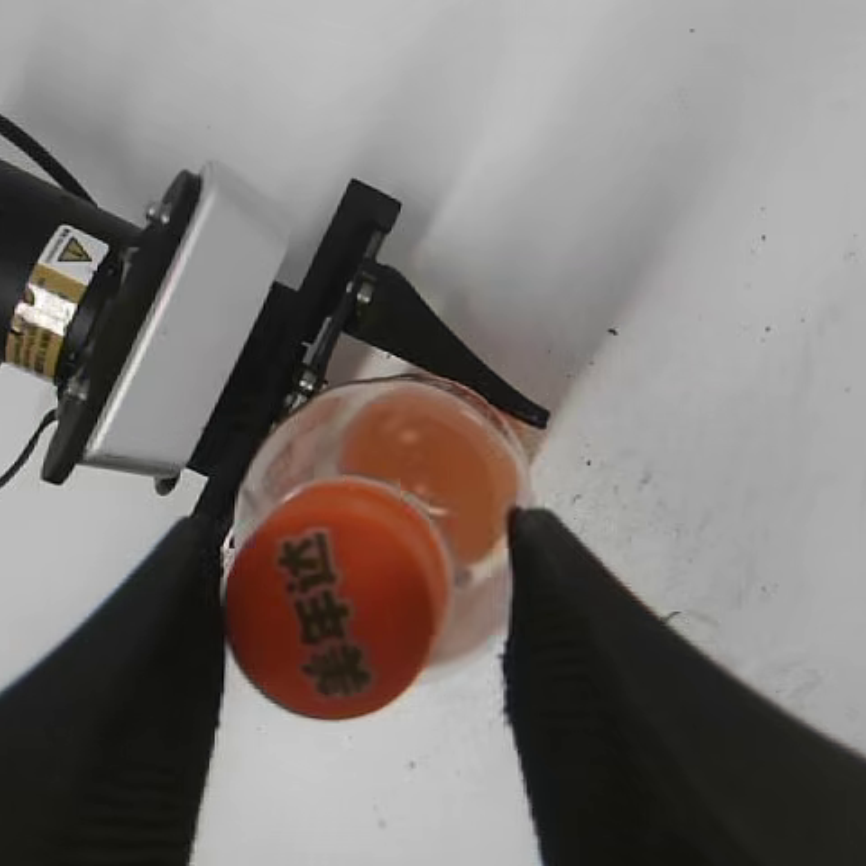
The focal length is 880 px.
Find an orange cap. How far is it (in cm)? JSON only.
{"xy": [341, 578], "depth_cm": 11.8}
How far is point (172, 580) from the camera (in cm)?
9.8
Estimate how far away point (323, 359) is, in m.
0.273
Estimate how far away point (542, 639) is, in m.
0.097
